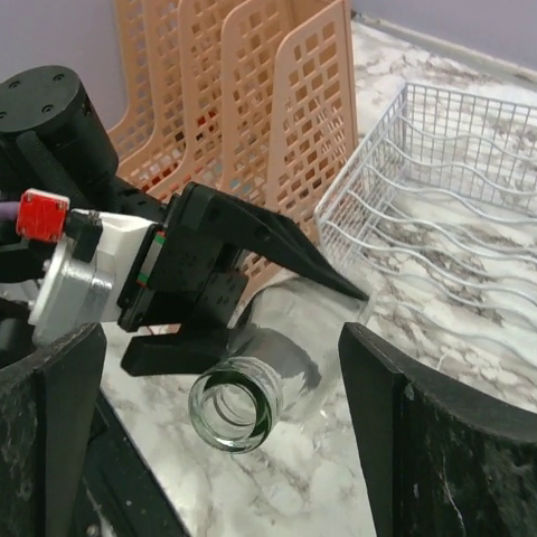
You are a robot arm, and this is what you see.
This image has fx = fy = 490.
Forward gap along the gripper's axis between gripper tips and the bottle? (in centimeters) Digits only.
8.6
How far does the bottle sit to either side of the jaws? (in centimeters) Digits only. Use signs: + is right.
3.7
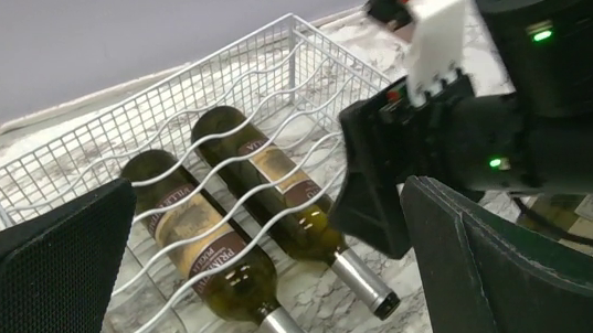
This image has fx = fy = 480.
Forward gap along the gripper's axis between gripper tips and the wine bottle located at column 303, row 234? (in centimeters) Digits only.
14.1
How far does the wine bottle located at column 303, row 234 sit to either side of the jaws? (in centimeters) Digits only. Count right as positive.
1.9
